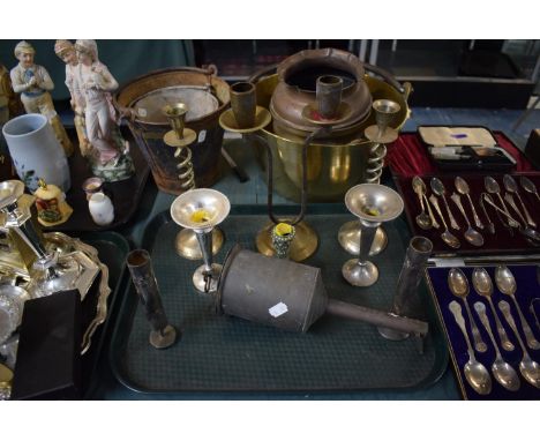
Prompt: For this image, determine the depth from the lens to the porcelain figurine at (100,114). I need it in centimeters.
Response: 93.0 centimeters

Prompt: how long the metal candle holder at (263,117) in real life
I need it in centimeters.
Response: 24.9 centimeters

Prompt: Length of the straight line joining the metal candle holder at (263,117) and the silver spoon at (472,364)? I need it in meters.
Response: 0.438 meters

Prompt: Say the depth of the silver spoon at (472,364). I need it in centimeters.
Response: 73.6 centimeters

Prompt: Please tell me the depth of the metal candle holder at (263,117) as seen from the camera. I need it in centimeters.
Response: 80.1 centimeters

